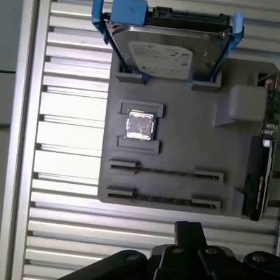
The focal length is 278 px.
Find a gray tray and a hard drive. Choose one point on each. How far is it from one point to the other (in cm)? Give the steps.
Gray tray: at (182, 142), depth ~ 36.1 cm
Hard drive: at (168, 47), depth ~ 24.5 cm
Offset across the image ~ 8.6 cm
Depth offset = 36.1 - 24.5 = 11.6 cm
Total distance = sqrt(offset across the image**2 + depth offset**2) = sqrt(8.6**2 + 11.6**2) = 14.4 cm
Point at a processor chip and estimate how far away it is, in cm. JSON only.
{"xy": [139, 125], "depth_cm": 35.0}
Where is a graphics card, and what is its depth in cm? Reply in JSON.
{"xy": [257, 177], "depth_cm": 29.4}
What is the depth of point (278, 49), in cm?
36.4
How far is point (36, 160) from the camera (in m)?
0.371
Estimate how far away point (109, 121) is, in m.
0.359
